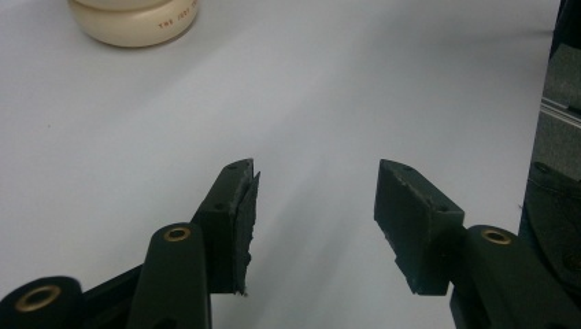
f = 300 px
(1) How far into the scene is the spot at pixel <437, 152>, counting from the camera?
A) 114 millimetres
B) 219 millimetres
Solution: B)
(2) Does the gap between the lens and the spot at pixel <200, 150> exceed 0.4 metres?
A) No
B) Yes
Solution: A)
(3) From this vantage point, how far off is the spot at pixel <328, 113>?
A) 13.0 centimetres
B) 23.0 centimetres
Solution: B)
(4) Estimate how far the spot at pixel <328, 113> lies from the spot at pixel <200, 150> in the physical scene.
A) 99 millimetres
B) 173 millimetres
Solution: A)
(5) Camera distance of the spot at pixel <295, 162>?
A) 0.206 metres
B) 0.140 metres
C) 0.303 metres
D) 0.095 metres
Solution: A)
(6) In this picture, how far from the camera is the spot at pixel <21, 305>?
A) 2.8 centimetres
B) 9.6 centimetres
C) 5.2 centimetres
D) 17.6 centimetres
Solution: C)
